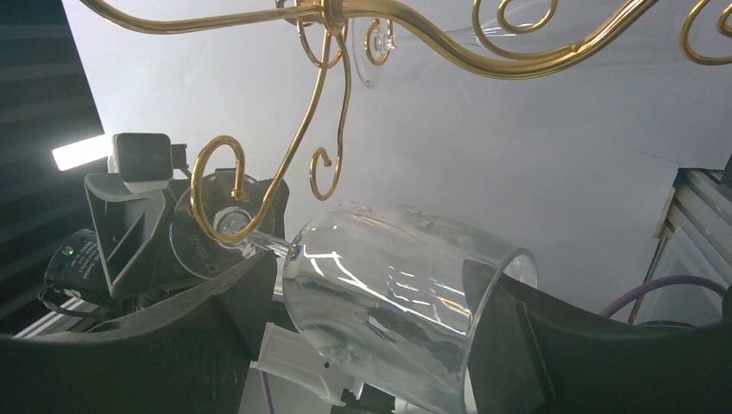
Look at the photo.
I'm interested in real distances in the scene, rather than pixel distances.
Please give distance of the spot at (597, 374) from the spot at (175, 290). Approximately 0.259 m
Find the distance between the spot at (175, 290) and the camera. Approximately 0.252 m
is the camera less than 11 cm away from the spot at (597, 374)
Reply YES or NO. YES
